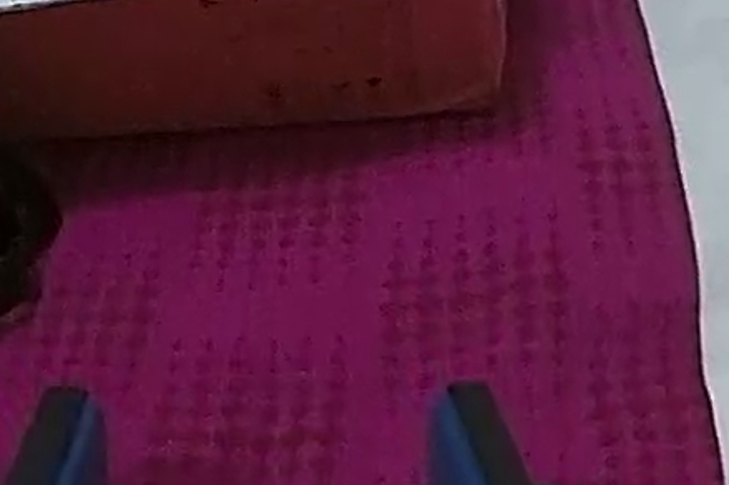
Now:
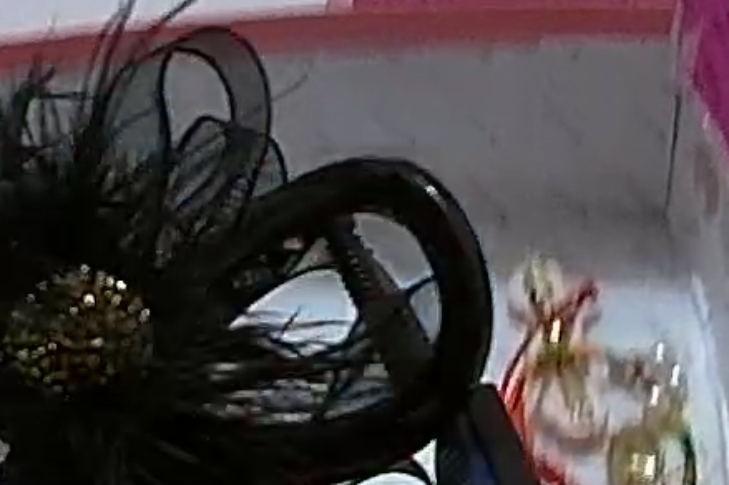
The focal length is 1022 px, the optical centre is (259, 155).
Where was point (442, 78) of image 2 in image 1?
out of view
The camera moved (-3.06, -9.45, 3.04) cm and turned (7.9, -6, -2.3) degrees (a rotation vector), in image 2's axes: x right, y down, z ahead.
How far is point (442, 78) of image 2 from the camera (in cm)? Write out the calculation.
Same point in image 1: out of view, so can't triangulate
Depth by eye ≈ 30.0 cm
